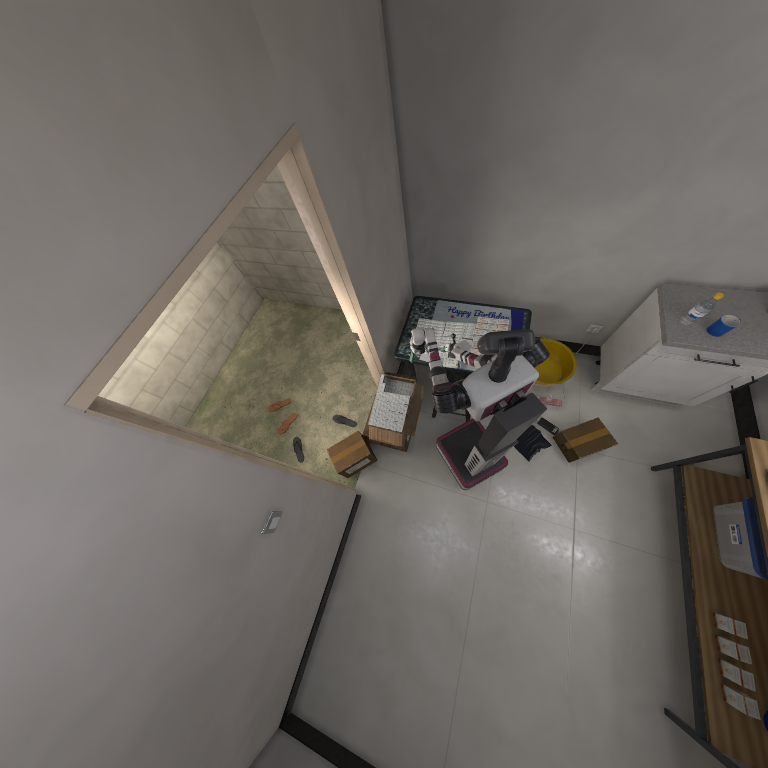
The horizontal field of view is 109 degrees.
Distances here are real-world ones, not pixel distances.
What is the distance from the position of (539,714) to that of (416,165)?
3285mm

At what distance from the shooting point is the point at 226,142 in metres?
0.64

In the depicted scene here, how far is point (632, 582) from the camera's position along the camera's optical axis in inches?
70.38

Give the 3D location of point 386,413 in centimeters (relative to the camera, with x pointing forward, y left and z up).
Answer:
(201.8, -1.8, -21.8)

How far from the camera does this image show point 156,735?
2.640ft

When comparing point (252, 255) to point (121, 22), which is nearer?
point (121, 22)

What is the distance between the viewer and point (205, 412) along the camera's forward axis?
2.95 meters

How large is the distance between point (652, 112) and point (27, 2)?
1866mm

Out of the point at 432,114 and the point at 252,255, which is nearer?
the point at 432,114

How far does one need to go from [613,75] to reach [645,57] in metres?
0.09

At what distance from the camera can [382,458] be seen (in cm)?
241.3

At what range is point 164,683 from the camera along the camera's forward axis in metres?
0.79

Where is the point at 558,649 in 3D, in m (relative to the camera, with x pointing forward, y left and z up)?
(1.712, -1.092, -1.662)

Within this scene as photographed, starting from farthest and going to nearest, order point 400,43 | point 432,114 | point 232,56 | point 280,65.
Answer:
1. point 432,114
2. point 400,43
3. point 280,65
4. point 232,56

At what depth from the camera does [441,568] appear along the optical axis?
1994 mm

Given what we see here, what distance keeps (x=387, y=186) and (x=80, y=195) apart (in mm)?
1438

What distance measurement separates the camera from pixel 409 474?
2.32 metres

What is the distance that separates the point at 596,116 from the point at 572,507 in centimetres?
228.5

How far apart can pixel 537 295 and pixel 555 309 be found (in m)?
0.21

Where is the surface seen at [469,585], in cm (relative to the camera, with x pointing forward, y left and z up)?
(192.4, -60.2, -141.8)

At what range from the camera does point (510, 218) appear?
1674 mm

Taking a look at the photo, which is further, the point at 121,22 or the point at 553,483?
the point at 553,483

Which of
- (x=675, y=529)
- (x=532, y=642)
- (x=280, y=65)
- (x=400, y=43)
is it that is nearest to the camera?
(x=280, y=65)
